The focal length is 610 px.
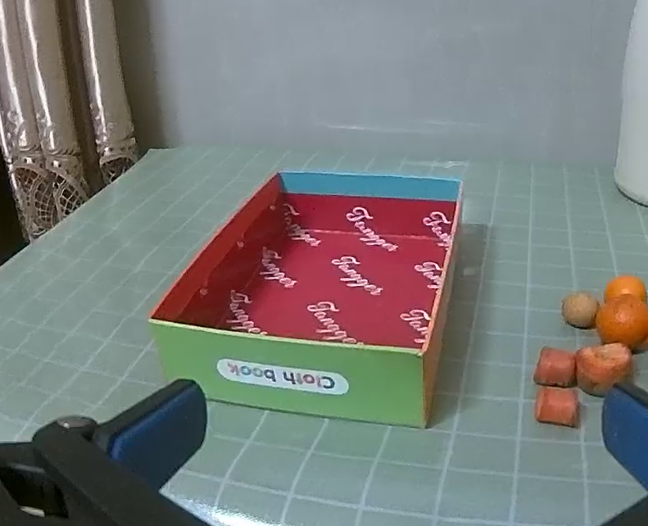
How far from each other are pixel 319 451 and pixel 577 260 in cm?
28.3

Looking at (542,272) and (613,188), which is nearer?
(542,272)

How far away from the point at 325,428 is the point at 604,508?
0.158m

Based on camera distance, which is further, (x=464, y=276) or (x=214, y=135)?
(x=214, y=135)

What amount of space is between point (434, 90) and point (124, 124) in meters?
0.419

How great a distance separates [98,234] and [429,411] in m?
0.406

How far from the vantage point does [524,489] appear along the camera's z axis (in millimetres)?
284

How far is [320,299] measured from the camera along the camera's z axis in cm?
45.6

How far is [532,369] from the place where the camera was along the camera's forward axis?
369 millimetres

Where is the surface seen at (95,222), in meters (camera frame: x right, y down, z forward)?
(-0.247, -0.041, 0.625)

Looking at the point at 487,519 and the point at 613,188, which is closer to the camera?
the point at 487,519

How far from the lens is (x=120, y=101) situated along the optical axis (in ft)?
2.565

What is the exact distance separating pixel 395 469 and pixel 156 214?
416 millimetres

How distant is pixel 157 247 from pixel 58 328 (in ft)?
0.462

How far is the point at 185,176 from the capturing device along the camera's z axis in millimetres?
720

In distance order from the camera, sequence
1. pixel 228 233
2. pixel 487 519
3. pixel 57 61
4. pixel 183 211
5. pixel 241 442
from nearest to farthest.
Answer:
pixel 487 519 → pixel 241 442 → pixel 228 233 → pixel 183 211 → pixel 57 61

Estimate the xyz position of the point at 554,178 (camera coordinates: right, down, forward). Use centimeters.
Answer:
(24.9, -9.2, 62.8)

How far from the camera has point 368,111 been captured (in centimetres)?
74.5

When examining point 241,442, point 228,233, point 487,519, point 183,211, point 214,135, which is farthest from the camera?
point 214,135

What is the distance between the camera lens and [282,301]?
46.2 cm

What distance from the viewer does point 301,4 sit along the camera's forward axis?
708 mm

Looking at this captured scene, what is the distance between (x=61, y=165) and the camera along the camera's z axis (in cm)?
75.7

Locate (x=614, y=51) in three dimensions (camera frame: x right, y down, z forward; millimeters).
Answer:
(324, -241, 607)
